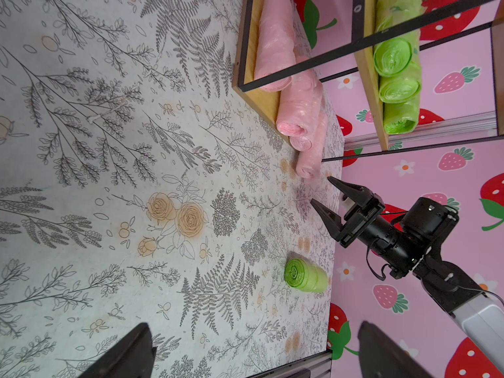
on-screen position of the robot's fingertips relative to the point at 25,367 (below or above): above
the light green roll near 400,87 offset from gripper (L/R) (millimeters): right 195
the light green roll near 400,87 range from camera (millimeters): 306
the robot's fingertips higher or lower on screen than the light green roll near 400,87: lower
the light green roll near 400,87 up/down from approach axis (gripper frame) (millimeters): up 87
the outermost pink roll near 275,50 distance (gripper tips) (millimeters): 346
